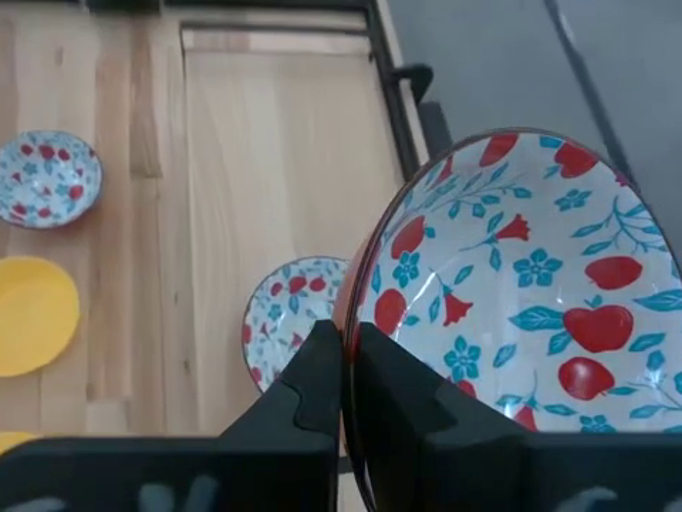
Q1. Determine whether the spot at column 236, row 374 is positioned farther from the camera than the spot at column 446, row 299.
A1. Yes

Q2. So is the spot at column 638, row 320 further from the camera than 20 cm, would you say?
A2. No

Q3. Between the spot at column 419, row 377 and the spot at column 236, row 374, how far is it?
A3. About 30.4 cm apart.

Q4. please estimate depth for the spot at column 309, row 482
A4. Approximately 3.6 cm.

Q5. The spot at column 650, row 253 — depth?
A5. Depth: 15.7 cm.

